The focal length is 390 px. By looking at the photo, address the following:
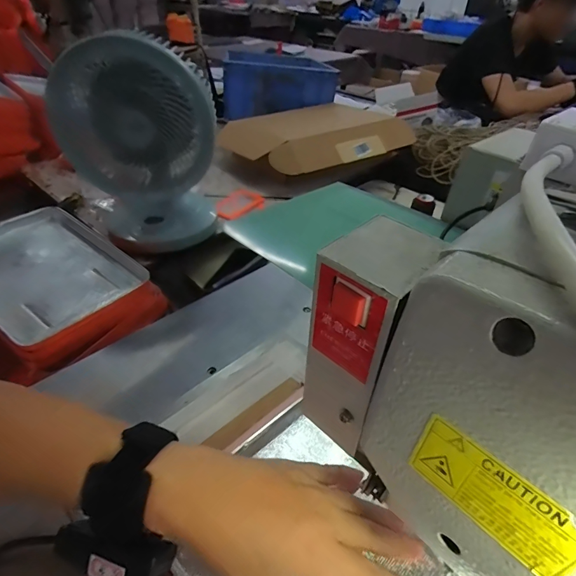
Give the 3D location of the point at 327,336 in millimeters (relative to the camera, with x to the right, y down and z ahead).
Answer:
(20, 24, 190)

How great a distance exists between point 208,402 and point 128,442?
0.492 feet

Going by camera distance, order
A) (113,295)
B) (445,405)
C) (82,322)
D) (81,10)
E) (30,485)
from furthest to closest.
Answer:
1. (81,10)
2. (113,295)
3. (82,322)
4. (30,485)
5. (445,405)

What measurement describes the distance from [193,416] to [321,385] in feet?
0.651

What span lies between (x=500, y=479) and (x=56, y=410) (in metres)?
0.263

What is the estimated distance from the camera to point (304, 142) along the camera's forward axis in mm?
839

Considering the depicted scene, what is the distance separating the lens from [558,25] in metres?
1.475

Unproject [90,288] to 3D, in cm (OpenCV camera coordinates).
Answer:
(-27.6, 0.0, 53.9)

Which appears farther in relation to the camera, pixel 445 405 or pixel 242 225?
pixel 242 225

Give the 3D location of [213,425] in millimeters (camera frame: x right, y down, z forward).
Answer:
(-70, 130, 364)

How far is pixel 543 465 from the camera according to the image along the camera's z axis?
0.411ft

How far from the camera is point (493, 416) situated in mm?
133

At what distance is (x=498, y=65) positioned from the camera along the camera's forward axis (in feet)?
4.850

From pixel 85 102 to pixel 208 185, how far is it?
1.039ft

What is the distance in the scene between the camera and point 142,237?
25.41 inches

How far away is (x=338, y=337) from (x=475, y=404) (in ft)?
0.216

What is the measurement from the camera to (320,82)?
1.098 meters

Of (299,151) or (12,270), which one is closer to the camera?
(12,270)

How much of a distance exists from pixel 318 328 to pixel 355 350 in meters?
0.022

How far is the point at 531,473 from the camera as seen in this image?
129 millimetres

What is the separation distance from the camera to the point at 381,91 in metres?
1.206

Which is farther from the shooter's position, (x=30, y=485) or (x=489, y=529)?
(x=30, y=485)

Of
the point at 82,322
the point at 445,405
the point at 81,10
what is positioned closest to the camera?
the point at 445,405
